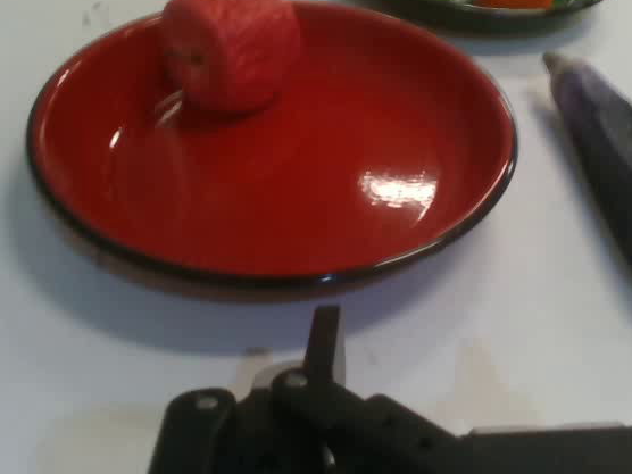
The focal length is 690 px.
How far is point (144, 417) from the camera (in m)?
0.259
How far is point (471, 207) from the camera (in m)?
0.310
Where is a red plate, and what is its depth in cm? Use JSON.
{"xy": [374, 213], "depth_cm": 35.2}
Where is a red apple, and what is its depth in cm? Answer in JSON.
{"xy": [226, 43], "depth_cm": 36.5}
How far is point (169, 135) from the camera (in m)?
0.386
